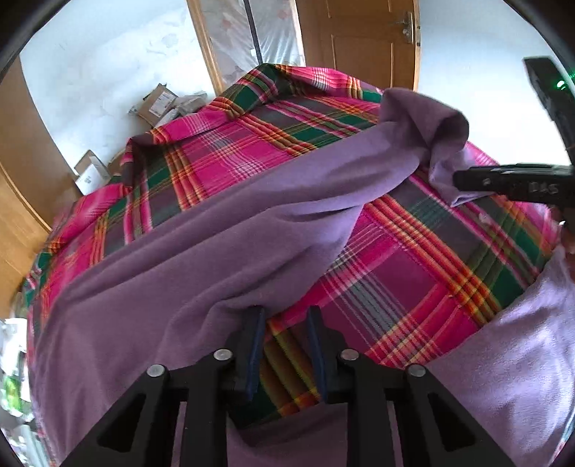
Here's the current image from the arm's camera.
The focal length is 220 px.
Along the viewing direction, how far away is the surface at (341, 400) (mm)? 61
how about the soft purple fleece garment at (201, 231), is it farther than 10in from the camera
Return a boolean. False
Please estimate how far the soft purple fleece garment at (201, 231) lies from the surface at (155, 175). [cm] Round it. 19
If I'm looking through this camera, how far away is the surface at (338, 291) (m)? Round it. 0.13
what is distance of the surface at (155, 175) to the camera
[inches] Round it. 11
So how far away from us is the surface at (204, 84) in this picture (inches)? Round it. 39
